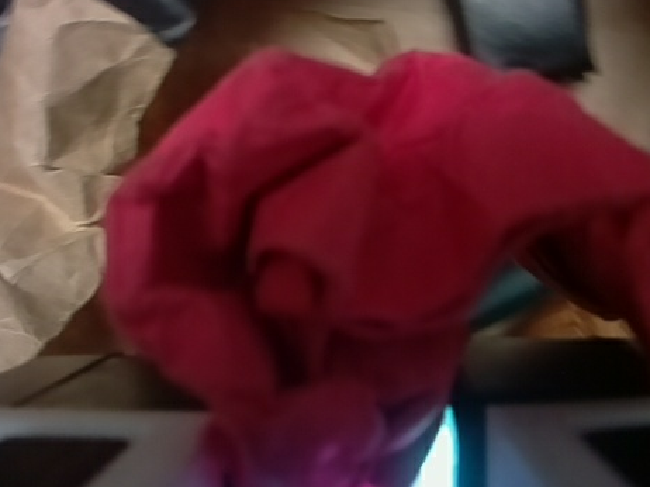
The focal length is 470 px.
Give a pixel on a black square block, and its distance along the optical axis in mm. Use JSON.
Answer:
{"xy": [519, 3], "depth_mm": 159}

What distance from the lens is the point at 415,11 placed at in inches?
6.80

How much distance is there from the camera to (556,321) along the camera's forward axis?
0.17 meters

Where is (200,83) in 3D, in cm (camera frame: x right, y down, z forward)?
(-5.2, -6.7, 19.1)

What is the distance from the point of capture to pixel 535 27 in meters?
0.16

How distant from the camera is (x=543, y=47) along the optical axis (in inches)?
6.26

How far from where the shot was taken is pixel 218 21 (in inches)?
7.25

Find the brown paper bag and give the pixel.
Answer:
(47, 168)

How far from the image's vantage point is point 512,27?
160 mm

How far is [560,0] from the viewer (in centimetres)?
15.6

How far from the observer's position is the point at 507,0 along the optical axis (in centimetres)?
15.9

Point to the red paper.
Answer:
[384,251]
